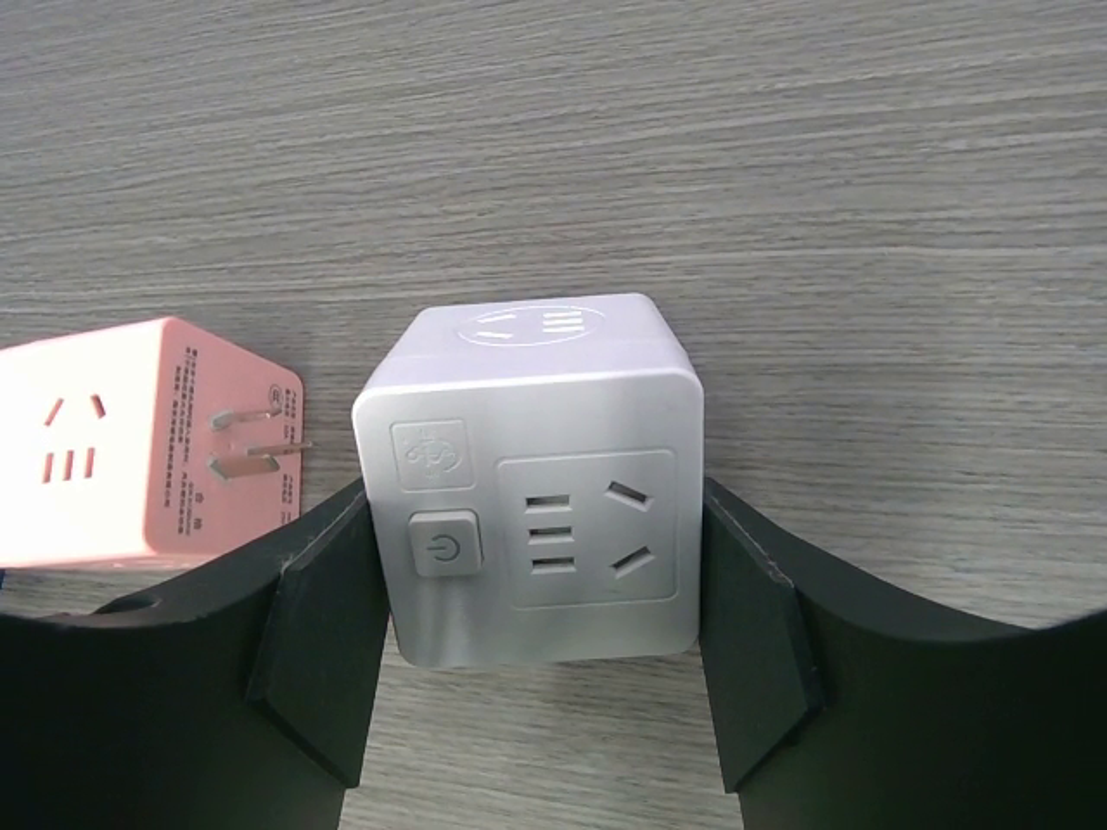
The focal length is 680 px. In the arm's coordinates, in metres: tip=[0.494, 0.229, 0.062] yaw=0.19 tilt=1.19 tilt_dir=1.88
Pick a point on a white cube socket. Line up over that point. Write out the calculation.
White cube socket: pixel (528, 433)
Where the gripper would land: (543, 495)
Error right in the image ≈ 0.009 m (measured parallel to the ground, though from here the point appears left of the landing spot)
Error up in the image ≈ 0.002 m
Image right, in the arm's axes = (cos(yaw), sin(yaw)) = (cos(0.19), sin(0.19)) = (0.982, 0.189)
Image up, in the arm's axes = (-sin(yaw), cos(yaw)) = (-0.189, 0.982)
Move = error right × image right + error up × image up = 0.009 × (0.982, 0.189) + 0.002 × (-0.189, 0.982) = (0.008, 0.004) m
Target = tip + move = (0.494, 0.229) + (0.008, 0.004) = (0.502, 0.233) m
Length of the move = √(0.008² + 0.004²) = 0.009 m
Already lined up (within 0.02 m)? 0.009 < 0.02, so yes
